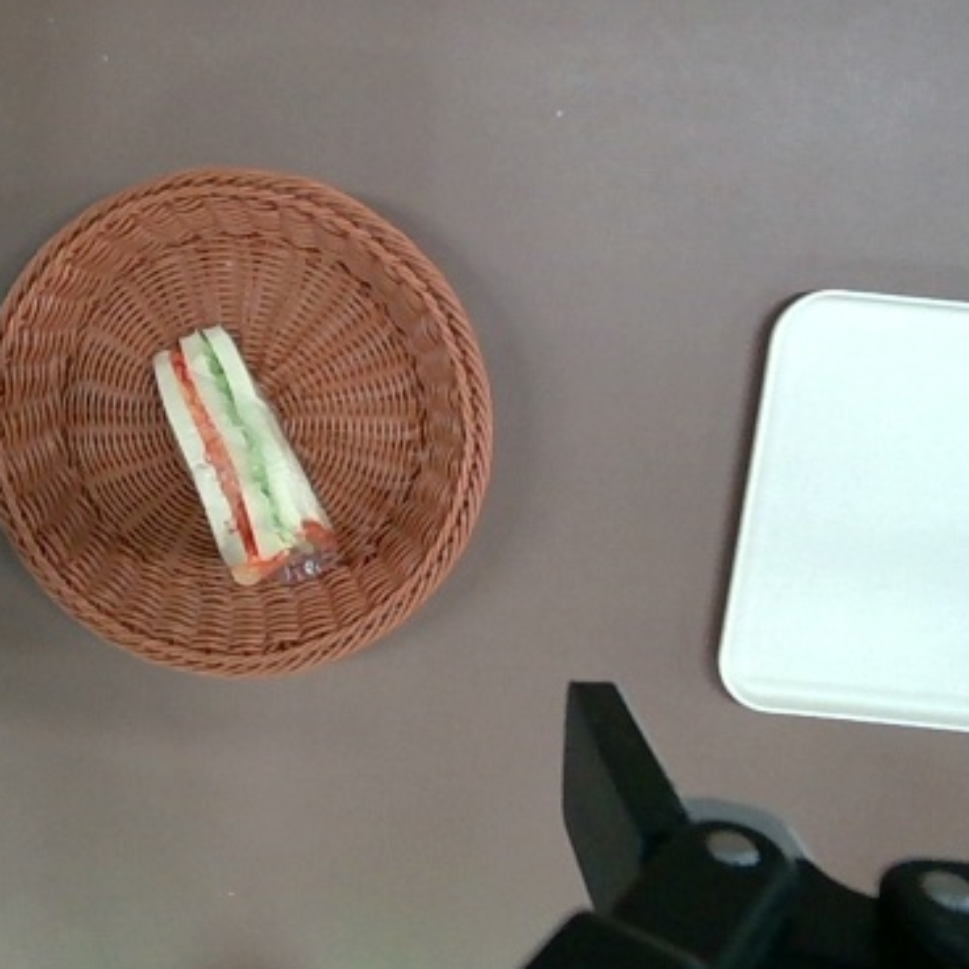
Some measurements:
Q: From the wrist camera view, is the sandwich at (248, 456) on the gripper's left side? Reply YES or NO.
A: YES
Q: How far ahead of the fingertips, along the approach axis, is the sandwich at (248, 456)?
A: Roughly 0.370 m
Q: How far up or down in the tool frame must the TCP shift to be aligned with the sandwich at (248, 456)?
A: Down: 0.055 m
